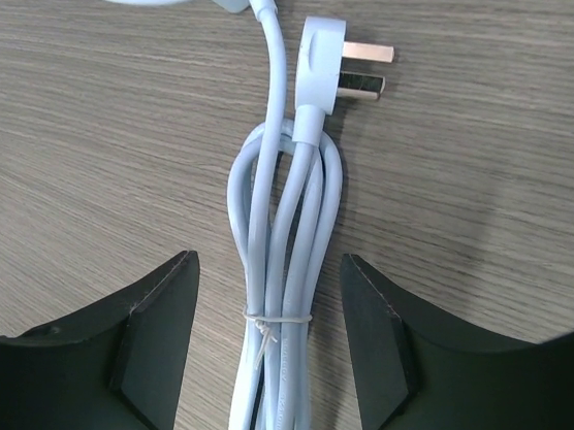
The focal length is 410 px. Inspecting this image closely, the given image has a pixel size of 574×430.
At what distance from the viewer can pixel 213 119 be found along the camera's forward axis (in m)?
0.209

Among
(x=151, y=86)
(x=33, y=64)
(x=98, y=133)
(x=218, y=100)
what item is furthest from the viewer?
(x=33, y=64)

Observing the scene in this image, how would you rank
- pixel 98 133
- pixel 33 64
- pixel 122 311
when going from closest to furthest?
1. pixel 122 311
2. pixel 98 133
3. pixel 33 64

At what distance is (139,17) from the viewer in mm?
233

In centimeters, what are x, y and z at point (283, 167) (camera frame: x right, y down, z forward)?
(-0.2, -2.2, 19.1)

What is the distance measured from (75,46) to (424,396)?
11.38 inches

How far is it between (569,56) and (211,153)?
6.10 inches

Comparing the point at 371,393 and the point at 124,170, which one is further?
the point at 124,170

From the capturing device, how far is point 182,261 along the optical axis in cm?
13.0

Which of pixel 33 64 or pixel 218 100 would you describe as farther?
pixel 33 64

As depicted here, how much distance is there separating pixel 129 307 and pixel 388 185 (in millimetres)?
116

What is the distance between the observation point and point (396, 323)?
84 mm

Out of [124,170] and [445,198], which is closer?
[445,198]

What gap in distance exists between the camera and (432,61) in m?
0.160

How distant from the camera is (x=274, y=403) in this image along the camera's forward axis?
0.155m

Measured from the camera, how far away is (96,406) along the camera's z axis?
0.066m

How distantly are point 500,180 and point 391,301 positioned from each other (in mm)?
82

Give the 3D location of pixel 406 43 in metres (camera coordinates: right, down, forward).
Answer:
(0.048, -0.070, 0.165)

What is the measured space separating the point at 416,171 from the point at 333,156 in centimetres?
3.4

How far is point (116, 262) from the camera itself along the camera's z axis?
245 mm

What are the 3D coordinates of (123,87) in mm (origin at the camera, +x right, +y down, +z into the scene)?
(-99, -77, 240)

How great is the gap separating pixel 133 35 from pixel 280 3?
0.099m

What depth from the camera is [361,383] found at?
11.4 cm
